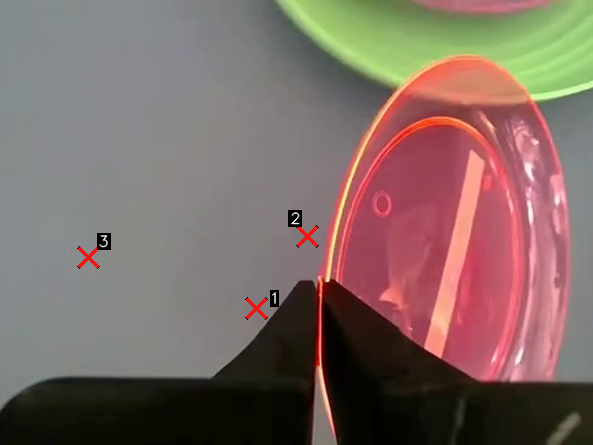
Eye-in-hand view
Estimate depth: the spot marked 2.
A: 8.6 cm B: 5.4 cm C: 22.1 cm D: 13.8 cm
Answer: C
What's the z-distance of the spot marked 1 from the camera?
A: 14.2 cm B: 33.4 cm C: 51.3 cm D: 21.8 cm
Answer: D
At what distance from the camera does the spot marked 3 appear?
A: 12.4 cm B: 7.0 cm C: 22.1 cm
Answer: C
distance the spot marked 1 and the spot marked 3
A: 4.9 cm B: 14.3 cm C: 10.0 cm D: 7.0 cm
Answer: C
